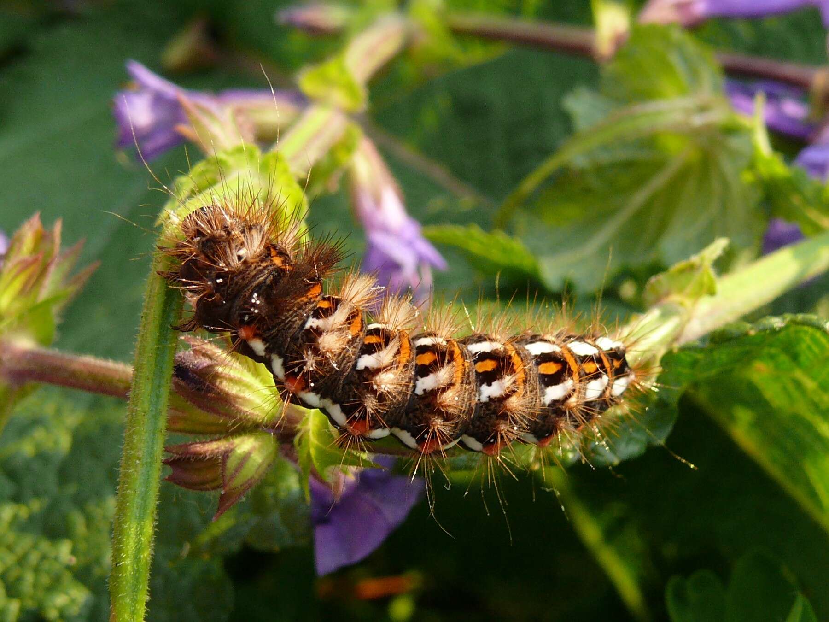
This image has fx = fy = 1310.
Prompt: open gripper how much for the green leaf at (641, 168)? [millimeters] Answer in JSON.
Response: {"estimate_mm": 18}

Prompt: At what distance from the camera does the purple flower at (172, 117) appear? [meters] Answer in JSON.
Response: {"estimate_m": 0.095}

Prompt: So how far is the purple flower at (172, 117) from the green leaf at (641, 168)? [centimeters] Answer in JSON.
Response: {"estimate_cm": 3.6}

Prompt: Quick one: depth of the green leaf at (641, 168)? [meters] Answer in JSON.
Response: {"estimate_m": 0.102}

